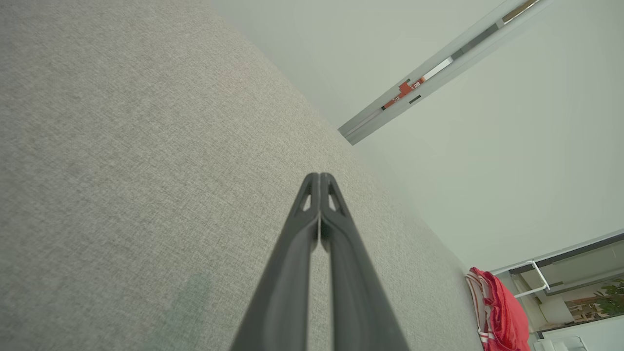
farther from lens, point [518, 250] or point [109, 330] - point [518, 250]
point [568, 79] depth value - 59.0 centimeters
point [193, 253] observed depth - 15.8 centimeters
distance camera to point [219, 174] - 20.1 centimeters
depth of point [464, 252] - 100.8 centimeters
camera range to point [404, 260] - 35.7 centimeters
